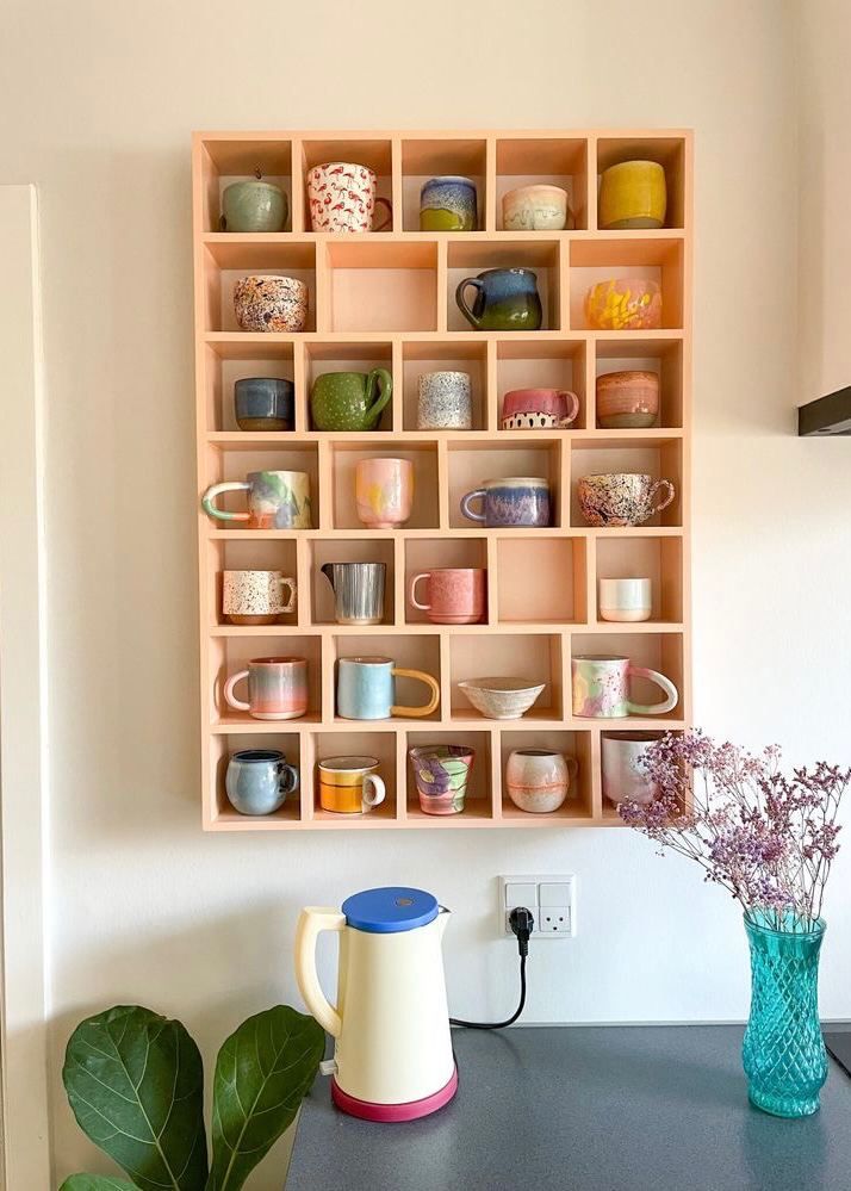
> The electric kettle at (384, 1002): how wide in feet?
I'd estimate 0.5ft.
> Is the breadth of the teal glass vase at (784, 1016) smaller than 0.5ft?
Yes
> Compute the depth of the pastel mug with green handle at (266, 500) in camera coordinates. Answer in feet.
Roughly 4.8ft.
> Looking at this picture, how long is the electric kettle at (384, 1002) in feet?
Roughly 0.9ft.
